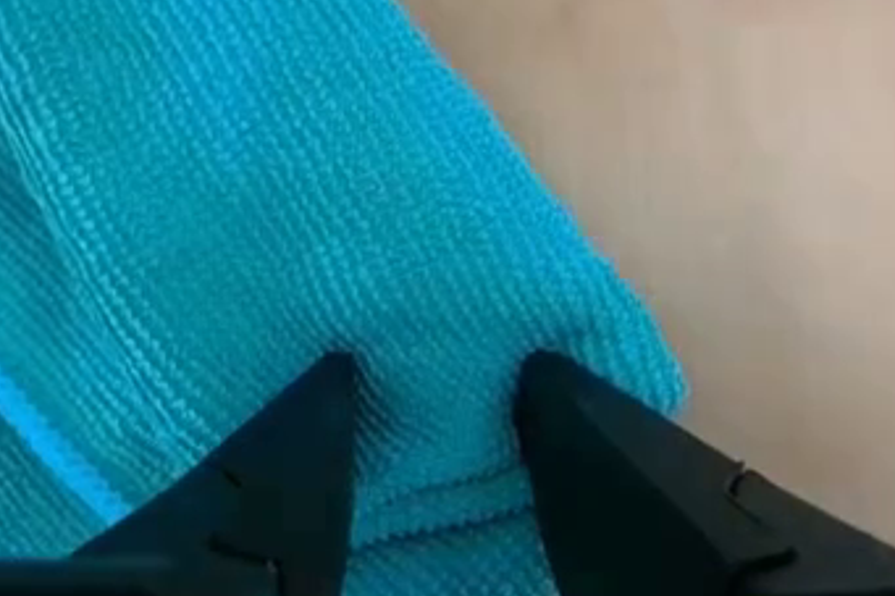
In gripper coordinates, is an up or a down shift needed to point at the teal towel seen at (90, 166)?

up

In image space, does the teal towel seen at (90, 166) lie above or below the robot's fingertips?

above

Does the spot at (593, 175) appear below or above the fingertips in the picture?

above

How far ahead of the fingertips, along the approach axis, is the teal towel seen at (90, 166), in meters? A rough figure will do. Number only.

0.01

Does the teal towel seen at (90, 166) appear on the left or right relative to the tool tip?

left

